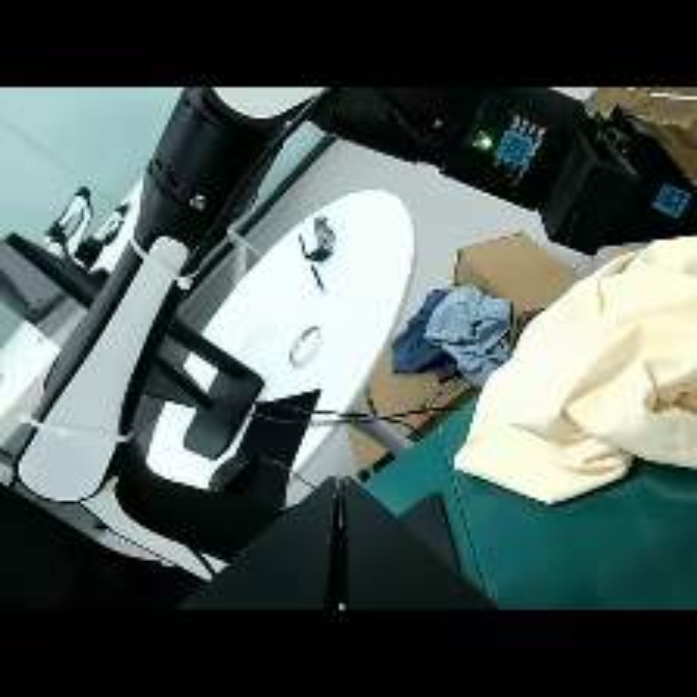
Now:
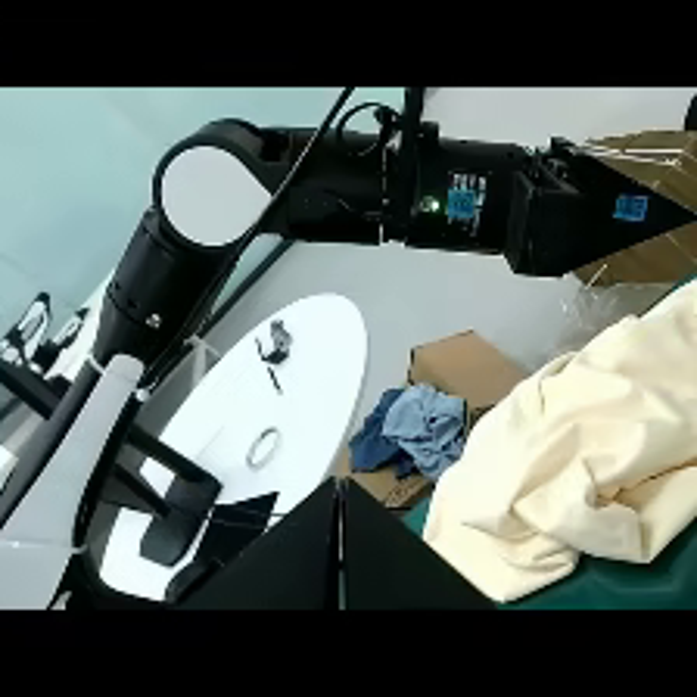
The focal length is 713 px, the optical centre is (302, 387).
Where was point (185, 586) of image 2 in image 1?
[229, 477]
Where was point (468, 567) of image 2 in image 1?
[514, 468]
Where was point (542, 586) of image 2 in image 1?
[592, 489]
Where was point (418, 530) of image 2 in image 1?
[464, 428]
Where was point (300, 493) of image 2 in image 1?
[343, 392]
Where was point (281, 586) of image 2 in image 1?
on the gripper
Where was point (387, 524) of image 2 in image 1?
on the gripper
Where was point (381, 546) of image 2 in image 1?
on the gripper
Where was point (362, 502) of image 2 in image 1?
on the gripper
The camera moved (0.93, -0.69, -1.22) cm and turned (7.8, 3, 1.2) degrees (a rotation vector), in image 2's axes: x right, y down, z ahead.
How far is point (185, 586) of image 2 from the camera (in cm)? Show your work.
In image 1: (229, 477)
Lens distortion: small
Corrected for the turn = (229, 477) rotated by (-7.8, -3, -1.2) degrees = (191, 581)
Disparity in x = 191 - 185 = 6 px, too small to triangulate
Depth ≈ 102.3 cm
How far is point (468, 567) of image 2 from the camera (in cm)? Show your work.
In image 1: (514, 468)
Lens distortion: small
Corrected for the turn = (514, 468) rotated by (-7.8, -3, -1.2) degrees = (481, 562)
Disparity in x = 481 - 468 = 13 px
Pixels from centre = 481 - 302 = 179 px
Depth = (focal length × move right - pixels from centre × move ahead) / disparity = (713 × 0.93 - 179 × (-1.22)) / 13 = (663.09 - (-218.38)) / 13 = 881.47 / 13 = 67.8 cm
